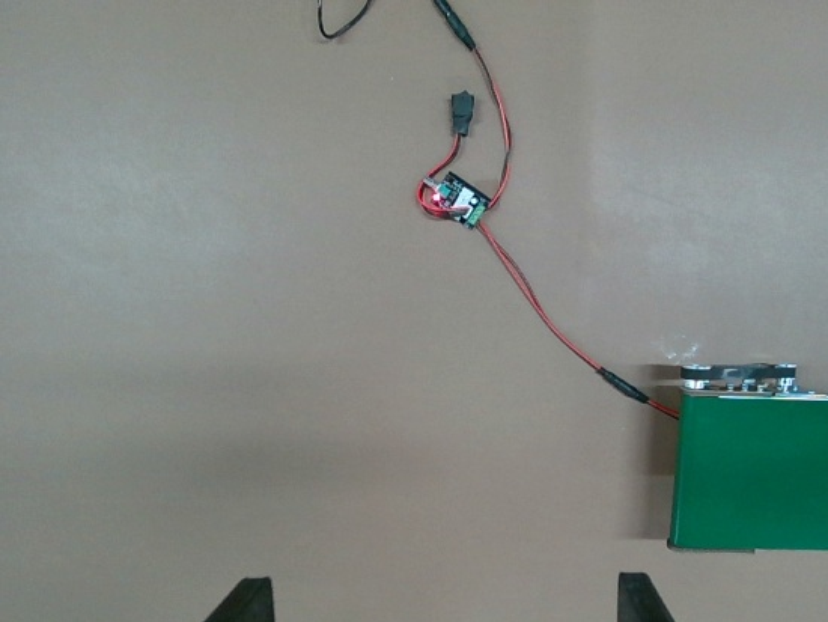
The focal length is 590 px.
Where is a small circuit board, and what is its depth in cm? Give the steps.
Position in the image: (456, 195)
Opposite edges: (439, 186), (481, 214)
Apparent span = sqrt((481 - 439)**2 + (214 - 186)**2) = 50 px
Real span ~ 4.8 cm
Distance from the camera = focal length * real span / apparent span = 590 * 4.8 / 50 = 56.6 cm
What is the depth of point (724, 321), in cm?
59.4
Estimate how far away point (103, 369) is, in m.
0.587
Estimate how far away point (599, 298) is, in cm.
58.8
